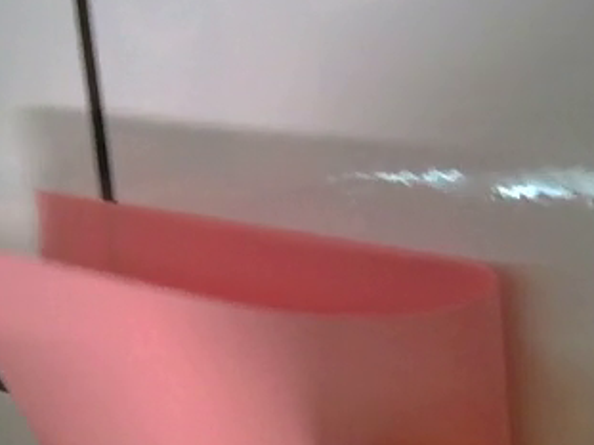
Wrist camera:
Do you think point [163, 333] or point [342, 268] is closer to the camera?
Point [342, 268].
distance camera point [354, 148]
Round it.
About 9 cm.
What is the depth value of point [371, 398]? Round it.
About 9 cm.
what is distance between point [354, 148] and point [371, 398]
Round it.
About 3 cm.
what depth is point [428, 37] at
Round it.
About 8 cm.
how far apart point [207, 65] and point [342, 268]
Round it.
About 3 cm.
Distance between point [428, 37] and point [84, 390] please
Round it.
About 9 cm.
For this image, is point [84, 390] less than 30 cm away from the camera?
Yep.
